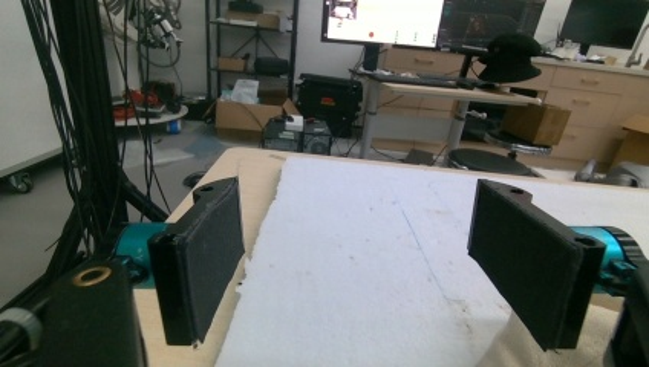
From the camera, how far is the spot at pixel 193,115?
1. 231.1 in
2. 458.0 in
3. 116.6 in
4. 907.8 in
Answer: 3.
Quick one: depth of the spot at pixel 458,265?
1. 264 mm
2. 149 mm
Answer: 1.
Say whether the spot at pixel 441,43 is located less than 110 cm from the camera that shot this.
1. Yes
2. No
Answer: 2.
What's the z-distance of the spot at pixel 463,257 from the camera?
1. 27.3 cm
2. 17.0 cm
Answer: 1.
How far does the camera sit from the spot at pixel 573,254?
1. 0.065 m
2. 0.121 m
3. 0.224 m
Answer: 1.
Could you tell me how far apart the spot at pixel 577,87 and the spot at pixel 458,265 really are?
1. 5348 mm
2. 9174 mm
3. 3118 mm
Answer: 3.
